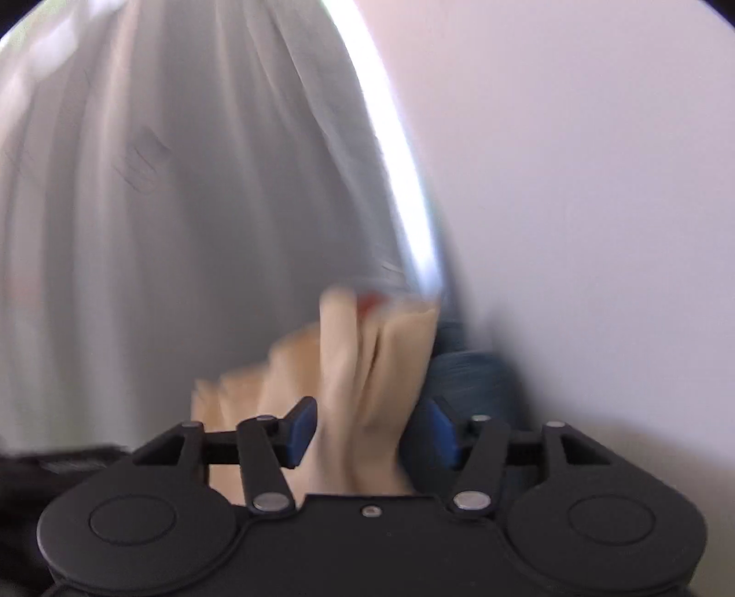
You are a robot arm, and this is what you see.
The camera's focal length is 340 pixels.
the white wall at pixel (597, 183) camera depth (centimeters): 7.8
